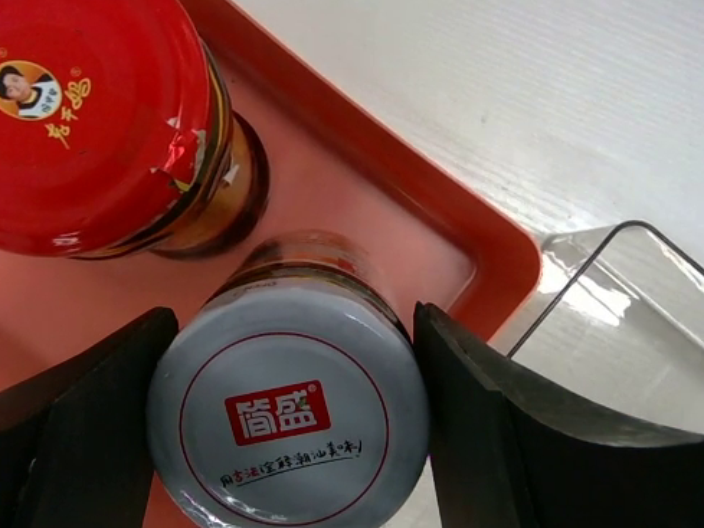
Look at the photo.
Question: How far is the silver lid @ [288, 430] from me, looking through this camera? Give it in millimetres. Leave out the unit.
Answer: 115

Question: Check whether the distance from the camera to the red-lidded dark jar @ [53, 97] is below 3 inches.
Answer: no

